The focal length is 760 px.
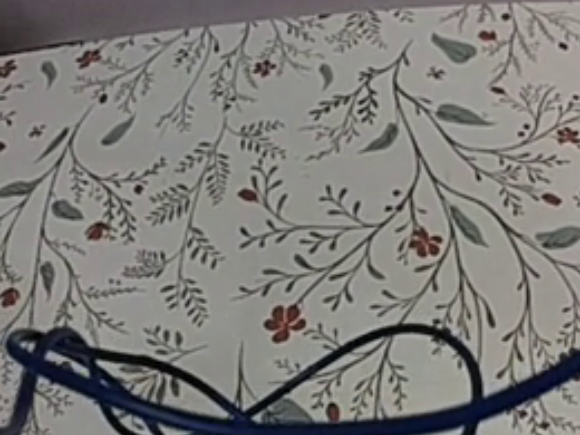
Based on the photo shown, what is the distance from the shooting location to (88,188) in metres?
0.406

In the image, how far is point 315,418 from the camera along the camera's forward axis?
0.301 m

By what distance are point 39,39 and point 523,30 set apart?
37.2 cm

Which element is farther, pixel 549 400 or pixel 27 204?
pixel 27 204

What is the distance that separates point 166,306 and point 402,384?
0.378 ft

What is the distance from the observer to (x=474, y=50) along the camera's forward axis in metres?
0.440

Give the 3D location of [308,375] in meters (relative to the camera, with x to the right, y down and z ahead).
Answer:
(0.008, 0.066, 0.314)

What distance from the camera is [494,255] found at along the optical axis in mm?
341

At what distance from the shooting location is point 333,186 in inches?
15.02

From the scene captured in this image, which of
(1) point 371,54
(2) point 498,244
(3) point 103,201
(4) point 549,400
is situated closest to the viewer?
(4) point 549,400

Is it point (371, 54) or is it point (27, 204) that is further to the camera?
point (371, 54)

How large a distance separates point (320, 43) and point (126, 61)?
125 mm

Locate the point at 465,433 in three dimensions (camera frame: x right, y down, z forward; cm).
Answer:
(6.8, 8.5, 28.6)

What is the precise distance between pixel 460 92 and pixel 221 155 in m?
0.137

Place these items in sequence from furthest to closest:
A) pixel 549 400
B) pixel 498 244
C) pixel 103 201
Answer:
pixel 103 201 > pixel 498 244 > pixel 549 400

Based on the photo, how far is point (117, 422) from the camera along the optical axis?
31.1 cm

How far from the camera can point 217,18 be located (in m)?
0.565

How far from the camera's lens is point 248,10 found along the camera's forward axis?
1.828 ft

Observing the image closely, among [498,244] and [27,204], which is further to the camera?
[27,204]

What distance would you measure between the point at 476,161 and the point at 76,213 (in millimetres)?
210

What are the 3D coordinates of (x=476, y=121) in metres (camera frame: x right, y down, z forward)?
(0.100, -0.052, 0.400)

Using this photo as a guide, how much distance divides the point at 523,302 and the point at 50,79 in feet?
1.074

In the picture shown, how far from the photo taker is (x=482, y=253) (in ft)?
1.126
